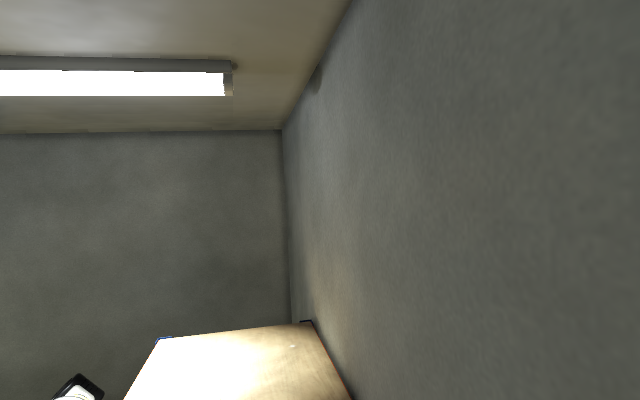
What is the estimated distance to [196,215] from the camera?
1657 mm

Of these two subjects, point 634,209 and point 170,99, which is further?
point 170,99

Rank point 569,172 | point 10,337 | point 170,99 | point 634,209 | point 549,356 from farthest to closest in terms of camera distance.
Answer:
point 10,337 > point 170,99 > point 549,356 > point 569,172 > point 634,209

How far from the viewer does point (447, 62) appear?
13.24 inches

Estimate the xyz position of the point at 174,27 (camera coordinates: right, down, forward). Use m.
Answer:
(-0.258, -0.306, 0.654)

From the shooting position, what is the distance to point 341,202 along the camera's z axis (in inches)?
28.83

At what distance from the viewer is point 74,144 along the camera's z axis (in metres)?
1.556

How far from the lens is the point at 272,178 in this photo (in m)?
1.723

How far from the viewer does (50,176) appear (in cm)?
153.9

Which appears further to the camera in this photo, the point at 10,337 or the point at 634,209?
the point at 10,337

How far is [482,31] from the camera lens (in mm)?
286

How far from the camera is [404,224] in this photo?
0.447 meters

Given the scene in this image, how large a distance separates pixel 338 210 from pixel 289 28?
0.360m

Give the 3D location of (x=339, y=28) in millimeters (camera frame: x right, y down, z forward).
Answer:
(36, -315, 678)

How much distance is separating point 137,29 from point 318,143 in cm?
44.6

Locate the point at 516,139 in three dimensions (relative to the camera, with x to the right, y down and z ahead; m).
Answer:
(0.137, -0.042, 0.257)

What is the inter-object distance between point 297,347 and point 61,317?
1194 millimetres

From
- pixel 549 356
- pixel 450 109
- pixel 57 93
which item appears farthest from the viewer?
pixel 57 93

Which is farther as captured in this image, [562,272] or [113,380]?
[113,380]

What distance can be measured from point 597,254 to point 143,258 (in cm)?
170.3

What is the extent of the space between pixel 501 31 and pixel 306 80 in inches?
30.74

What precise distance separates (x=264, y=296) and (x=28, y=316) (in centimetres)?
96.8

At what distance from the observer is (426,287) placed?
0.400 m
